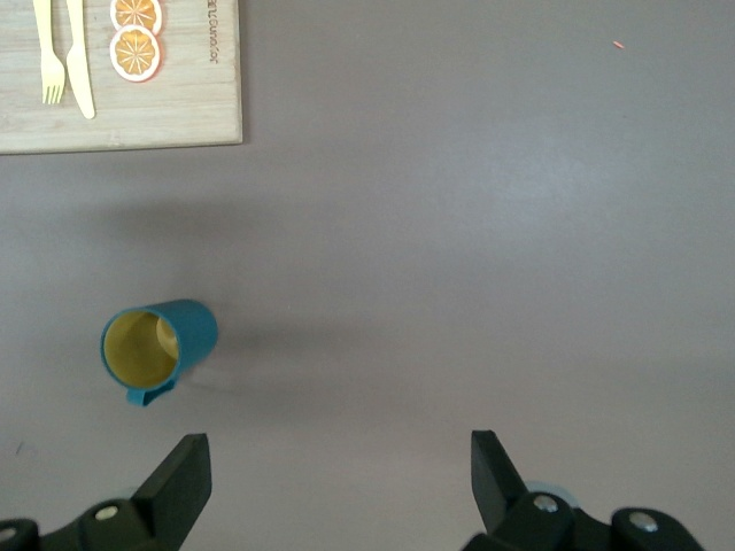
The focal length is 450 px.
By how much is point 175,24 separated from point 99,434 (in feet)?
1.576

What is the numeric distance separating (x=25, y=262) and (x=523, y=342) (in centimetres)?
58.5

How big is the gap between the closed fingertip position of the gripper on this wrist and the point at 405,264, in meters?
0.343

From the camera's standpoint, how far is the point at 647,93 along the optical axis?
46.6cm

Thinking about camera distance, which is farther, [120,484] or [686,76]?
[120,484]

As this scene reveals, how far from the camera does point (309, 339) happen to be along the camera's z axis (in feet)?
1.668

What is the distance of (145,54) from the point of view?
47.4 centimetres

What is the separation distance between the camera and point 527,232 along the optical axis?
0.484 m

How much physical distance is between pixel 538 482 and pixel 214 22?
0.622m

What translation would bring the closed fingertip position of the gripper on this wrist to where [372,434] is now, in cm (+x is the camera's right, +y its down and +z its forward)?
(1.3, 12.1, 34.7)

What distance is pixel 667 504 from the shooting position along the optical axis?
1.622ft

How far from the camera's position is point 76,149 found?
0.495 metres

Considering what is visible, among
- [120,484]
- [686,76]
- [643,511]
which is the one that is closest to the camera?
[643,511]

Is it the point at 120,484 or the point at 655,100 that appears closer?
the point at 655,100

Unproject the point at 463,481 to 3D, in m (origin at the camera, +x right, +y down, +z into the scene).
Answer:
(0.107, 0.235, 0.508)

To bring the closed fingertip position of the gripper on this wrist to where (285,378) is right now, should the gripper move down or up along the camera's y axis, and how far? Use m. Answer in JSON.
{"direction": "down", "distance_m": 0.057}

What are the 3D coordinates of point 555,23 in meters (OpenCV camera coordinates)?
(0.196, -0.270, 0.467)

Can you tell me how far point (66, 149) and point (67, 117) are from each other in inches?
1.37

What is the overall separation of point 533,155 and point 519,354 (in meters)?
0.218

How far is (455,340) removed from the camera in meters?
0.498

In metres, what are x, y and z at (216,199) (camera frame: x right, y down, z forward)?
(-0.175, -0.089, 0.503)

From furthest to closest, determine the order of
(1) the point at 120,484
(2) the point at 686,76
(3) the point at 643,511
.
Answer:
(1) the point at 120,484 → (2) the point at 686,76 → (3) the point at 643,511

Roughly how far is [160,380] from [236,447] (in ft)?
0.416

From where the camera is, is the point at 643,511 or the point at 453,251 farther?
the point at 453,251

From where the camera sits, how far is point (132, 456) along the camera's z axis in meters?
0.531

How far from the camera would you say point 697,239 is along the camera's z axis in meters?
0.473

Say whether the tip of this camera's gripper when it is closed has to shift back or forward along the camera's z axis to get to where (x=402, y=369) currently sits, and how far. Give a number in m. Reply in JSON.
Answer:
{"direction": "forward", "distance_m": 0.340}
